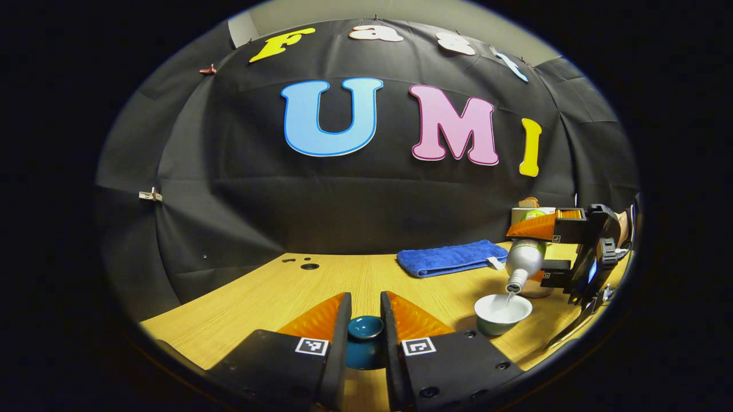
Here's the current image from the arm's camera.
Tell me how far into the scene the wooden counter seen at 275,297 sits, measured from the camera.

28.7cm

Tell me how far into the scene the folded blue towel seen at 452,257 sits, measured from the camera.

47.1cm

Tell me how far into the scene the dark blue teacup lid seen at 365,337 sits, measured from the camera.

8.6cm

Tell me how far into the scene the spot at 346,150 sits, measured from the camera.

51.6cm

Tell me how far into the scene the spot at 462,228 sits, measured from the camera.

62.6cm

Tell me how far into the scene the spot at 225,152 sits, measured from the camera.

47.2cm

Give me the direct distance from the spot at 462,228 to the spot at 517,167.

40.4cm

